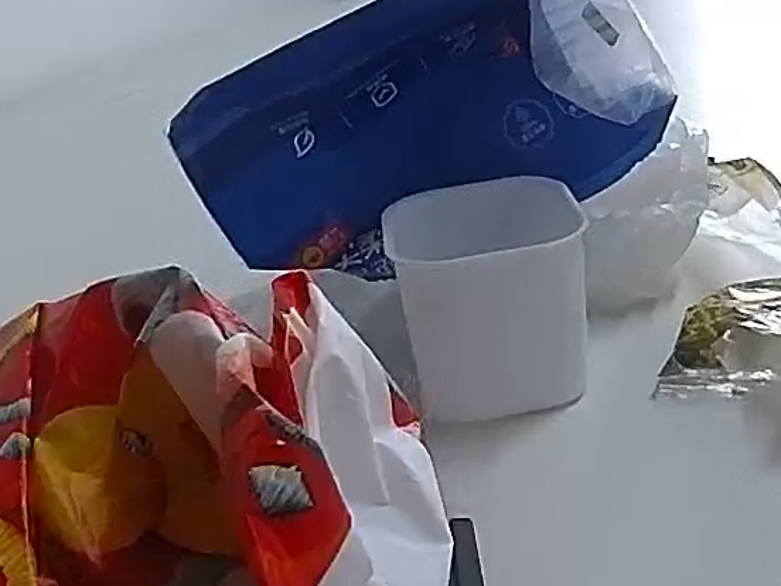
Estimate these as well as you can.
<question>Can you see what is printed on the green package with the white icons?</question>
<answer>The package with the white icons is blue, not green, and it has small line symbols such as a leaf printed on it.</answer>
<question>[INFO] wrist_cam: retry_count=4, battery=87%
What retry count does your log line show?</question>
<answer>The log line shows a retry count of 4.</answer>
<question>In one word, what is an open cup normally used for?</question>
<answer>Drinking</answer>
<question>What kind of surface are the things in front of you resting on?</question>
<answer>A plain white surface</answer>
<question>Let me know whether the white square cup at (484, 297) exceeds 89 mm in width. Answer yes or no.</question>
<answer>no</answer>
